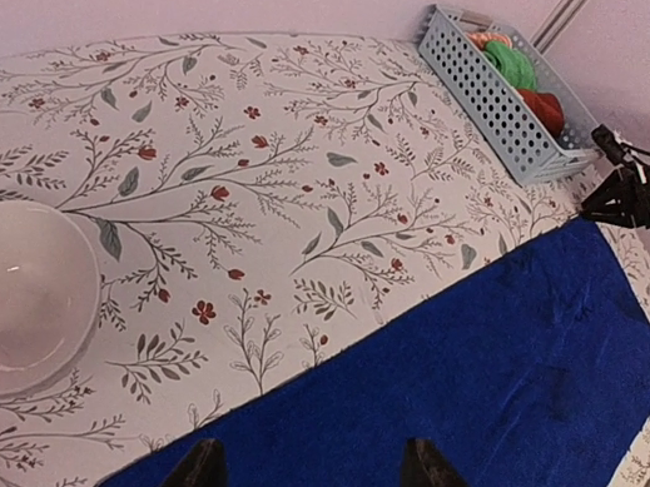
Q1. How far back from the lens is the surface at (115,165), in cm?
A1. 32.1 cm, roughly.

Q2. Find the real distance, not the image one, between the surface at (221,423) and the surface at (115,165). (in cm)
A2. My estimate is 22.0 cm.

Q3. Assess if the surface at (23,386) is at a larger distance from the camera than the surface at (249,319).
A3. nope

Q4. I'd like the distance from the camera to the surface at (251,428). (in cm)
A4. 26.1 cm from the camera.

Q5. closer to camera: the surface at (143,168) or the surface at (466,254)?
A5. The surface at (143,168) is closest.

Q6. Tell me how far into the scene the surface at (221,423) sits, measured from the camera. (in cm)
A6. About 25.6 cm from the camera.

